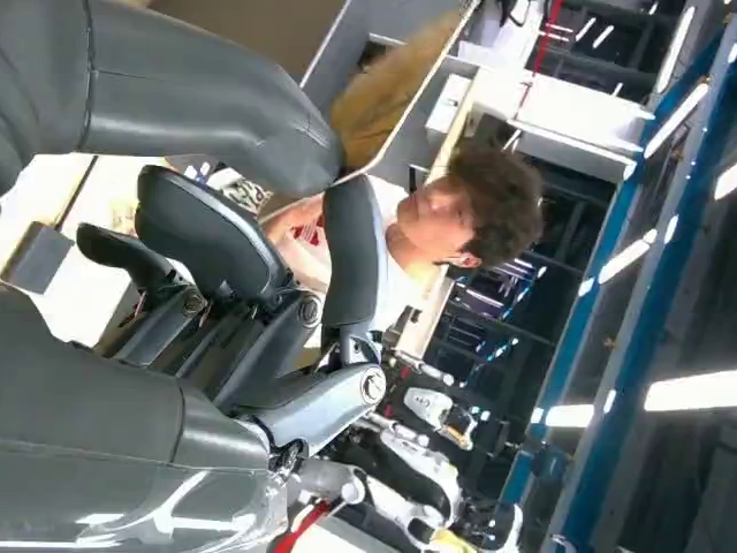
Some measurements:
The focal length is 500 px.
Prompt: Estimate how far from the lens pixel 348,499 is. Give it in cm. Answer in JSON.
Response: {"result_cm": 176.4}

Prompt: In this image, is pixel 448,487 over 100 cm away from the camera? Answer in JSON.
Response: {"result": true}

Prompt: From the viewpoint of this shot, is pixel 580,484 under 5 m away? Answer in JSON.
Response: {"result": true}

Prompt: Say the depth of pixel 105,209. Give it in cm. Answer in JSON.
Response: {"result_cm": 57.3}

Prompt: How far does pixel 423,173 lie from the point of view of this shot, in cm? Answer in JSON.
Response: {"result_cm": 284.4}

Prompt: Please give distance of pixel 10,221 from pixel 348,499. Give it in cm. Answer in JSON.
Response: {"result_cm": 157.7}

